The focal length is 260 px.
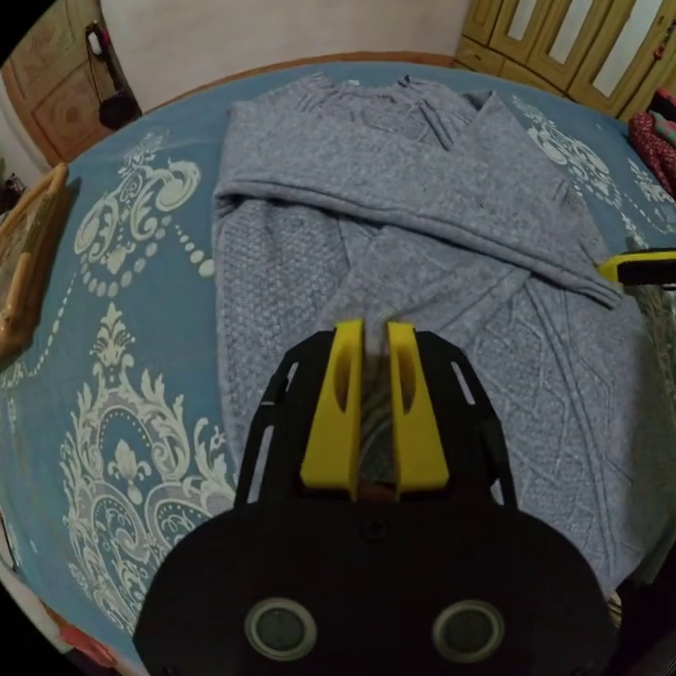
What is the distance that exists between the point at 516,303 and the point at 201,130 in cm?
61.6

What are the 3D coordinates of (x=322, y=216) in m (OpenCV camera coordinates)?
(-0.021, -0.137, 0.277)

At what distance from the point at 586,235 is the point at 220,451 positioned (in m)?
0.587

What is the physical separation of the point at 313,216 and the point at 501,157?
1.063ft

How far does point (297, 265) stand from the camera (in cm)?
26.1

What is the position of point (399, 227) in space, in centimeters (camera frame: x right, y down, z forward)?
(6.6, -12.3, 26.8)

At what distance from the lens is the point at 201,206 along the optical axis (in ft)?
1.051

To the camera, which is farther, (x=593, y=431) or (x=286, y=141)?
(x=286, y=141)

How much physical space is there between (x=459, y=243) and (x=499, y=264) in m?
0.057

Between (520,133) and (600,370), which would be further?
(520,133)

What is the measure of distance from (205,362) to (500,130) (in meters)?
0.586

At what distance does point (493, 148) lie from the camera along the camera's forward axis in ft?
1.003

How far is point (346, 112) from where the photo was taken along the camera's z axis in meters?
0.341

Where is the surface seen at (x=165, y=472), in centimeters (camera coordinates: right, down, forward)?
(-19.3, 14.4, 23.2)

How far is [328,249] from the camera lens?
0.266 metres

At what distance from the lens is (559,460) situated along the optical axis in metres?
0.195

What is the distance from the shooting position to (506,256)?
248 mm

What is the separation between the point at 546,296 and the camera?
24.6 centimetres

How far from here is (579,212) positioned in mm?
281

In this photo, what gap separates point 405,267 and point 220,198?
243 millimetres

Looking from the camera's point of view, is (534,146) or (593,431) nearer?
(593,431)
